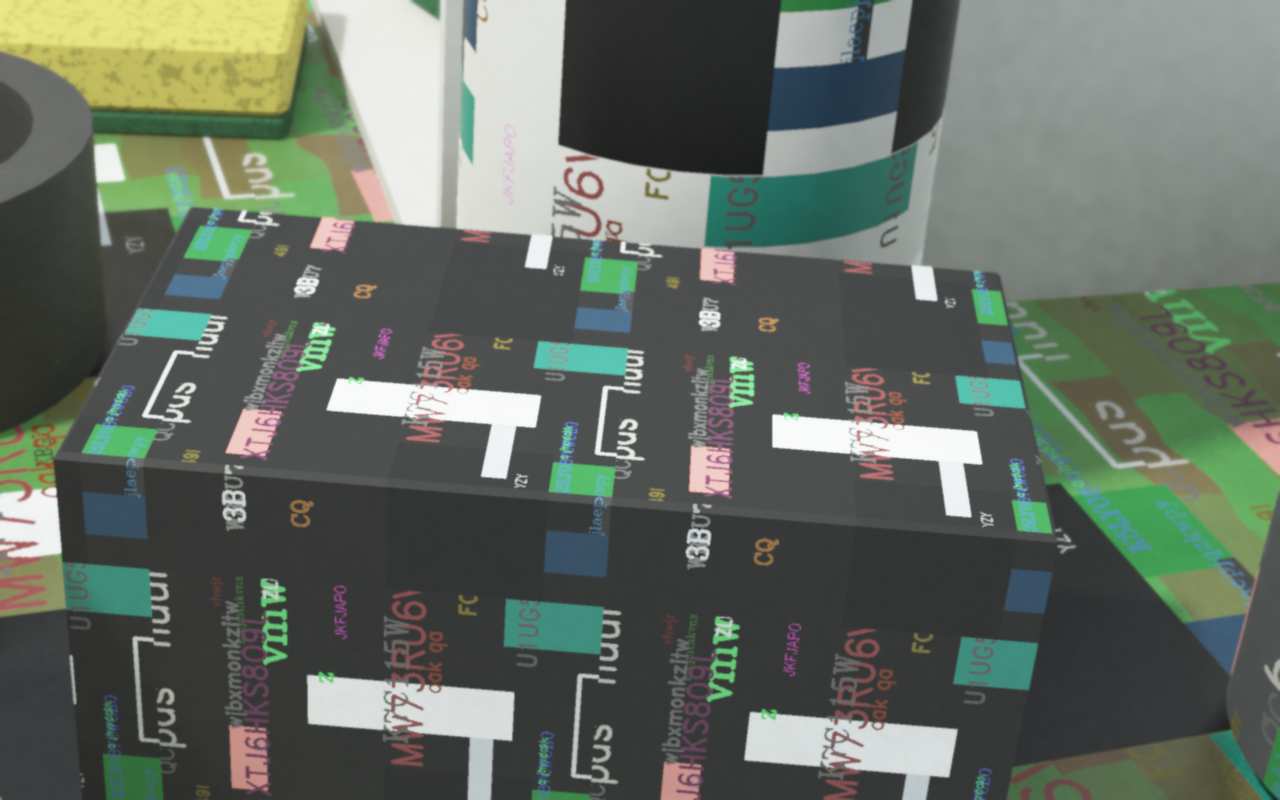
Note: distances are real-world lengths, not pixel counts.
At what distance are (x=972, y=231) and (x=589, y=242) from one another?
0.173m

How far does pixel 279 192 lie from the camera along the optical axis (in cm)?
51.5

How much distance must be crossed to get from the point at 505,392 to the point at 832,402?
0.146 feet

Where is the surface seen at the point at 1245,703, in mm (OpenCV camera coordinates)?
(98, 49, 344)

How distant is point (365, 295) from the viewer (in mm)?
308

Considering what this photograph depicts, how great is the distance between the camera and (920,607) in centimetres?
27.1

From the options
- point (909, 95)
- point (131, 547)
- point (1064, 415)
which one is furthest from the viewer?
point (1064, 415)

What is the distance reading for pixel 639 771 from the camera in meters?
0.287

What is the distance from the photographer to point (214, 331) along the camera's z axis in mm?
296

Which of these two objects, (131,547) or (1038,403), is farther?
(1038,403)

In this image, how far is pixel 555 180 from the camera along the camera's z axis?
1.177 feet

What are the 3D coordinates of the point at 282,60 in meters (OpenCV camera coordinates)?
(-0.089, -0.085, 0.531)

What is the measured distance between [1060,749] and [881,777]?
76mm

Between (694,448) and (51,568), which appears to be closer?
(694,448)

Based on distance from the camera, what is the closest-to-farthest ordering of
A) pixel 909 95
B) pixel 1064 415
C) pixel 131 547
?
pixel 131 547 → pixel 909 95 → pixel 1064 415

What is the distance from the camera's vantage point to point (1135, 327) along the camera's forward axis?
48.4 centimetres

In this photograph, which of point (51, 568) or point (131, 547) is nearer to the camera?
point (131, 547)

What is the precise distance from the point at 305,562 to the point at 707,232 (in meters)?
0.110

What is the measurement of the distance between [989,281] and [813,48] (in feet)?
0.160

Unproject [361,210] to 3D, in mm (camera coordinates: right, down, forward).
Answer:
(-67, -45, 510)

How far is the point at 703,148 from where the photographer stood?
0.347 meters

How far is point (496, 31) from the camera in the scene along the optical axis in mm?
358

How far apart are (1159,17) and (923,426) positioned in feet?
0.692
